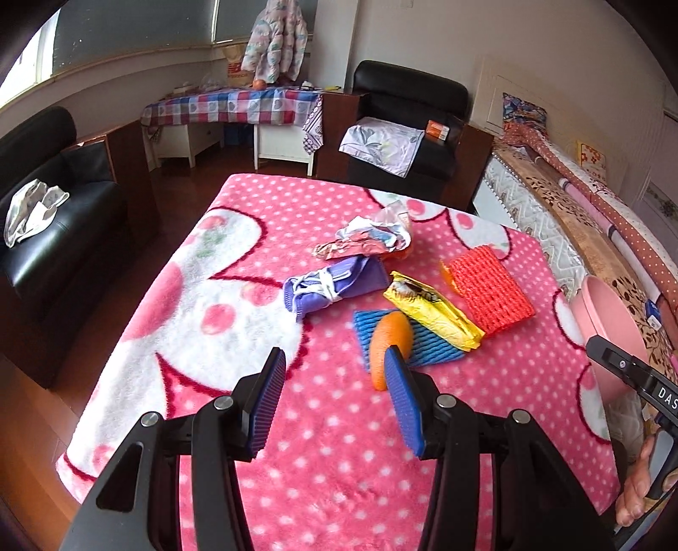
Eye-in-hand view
Relative to the camera, is point 184,473 nearer than point 321,263?
=> Yes
Which one is closer up, point 450,309 or point 210,247?
=> Point 450,309
Need to know the nearer one: point 138,350 or point 448,87.
=> Point 138,350
So how far away from us is point 162,403 in this picture? In centimetres, please.
=> Approximately 14 centimetres
